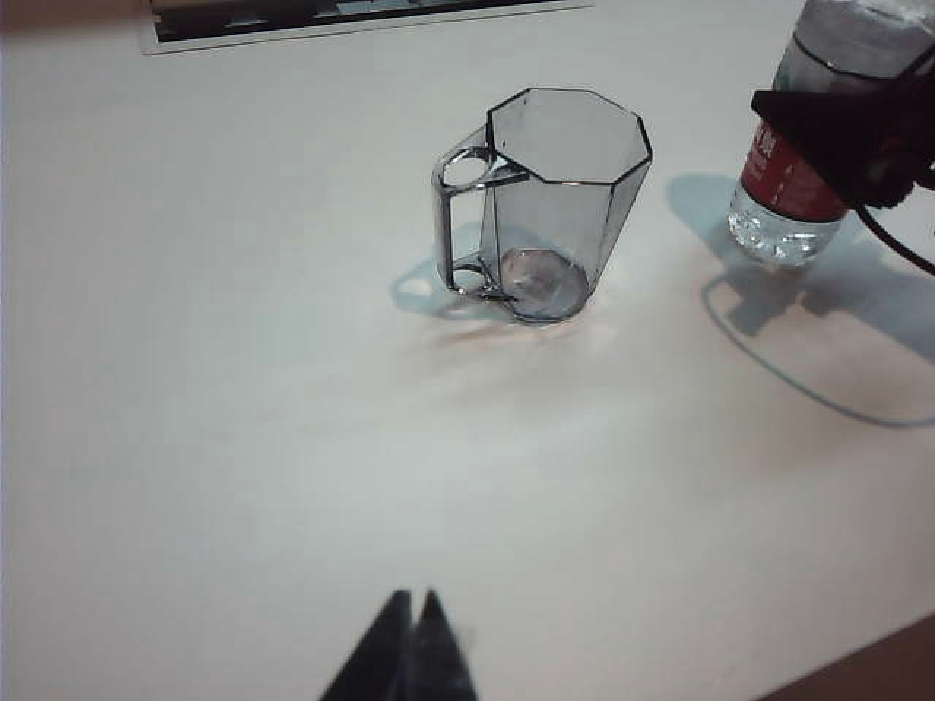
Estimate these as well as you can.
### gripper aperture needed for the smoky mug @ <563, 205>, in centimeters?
9.8 cm or so.

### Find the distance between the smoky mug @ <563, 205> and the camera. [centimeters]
30.8 cm from the camera.

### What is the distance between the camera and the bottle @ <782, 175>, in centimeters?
The bottle @ <782, 175> sits about 37.3 cm away.

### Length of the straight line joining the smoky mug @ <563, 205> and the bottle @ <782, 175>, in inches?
It's about 5.9 in.

